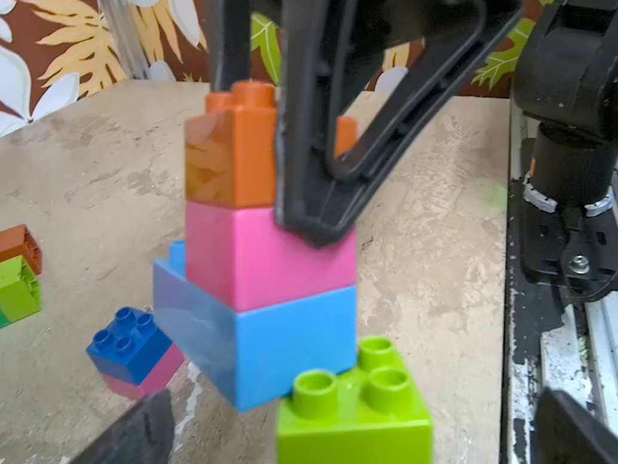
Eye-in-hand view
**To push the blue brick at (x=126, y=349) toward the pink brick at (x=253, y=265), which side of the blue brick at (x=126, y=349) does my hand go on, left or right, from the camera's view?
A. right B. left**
B. left

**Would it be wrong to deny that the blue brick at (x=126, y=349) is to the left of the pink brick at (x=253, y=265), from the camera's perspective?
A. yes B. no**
A. yes

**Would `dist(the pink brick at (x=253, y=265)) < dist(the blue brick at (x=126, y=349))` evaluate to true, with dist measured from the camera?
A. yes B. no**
A. yes

